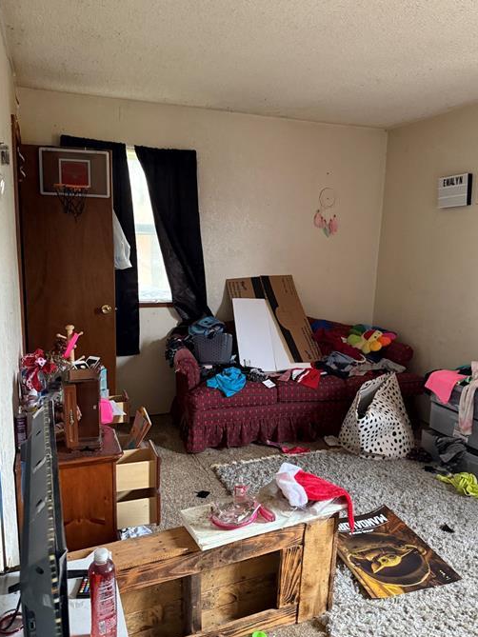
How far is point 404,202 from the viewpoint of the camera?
14.5 ft

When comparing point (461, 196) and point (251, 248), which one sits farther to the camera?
point (251, 248)

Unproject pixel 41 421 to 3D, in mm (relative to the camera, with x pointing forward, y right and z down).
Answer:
(1263, -493, 257)

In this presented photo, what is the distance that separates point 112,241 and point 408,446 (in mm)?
2526

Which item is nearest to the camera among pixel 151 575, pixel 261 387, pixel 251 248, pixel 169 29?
pixel 151 575

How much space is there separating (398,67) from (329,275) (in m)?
2.04

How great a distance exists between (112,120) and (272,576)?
3.31 meters

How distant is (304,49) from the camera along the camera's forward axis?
2.67 metres

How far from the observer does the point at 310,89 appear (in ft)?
11.2

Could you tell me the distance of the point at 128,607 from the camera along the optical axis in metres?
1.69

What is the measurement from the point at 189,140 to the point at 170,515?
2.83 meters

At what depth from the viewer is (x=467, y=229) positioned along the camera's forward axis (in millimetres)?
3728

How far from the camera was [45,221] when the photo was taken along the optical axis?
137 inches

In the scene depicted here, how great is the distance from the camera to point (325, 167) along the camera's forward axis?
14.7ft

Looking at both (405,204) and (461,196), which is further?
(405,204)

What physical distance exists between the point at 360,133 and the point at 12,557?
4.20 m

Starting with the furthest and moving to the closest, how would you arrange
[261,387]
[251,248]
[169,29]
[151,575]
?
[251,248] → [261,387] → [169,29] → [151,575]

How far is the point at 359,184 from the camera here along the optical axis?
4607 millimetres

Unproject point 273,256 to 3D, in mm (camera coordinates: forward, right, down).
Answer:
(4464, 308, -543)

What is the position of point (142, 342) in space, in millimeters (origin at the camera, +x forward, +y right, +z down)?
(4154, -791, 197)

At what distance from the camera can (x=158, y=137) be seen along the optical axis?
3973mm

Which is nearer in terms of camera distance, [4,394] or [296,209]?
[4,394]

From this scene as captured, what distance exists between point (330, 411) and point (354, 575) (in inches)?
63.8
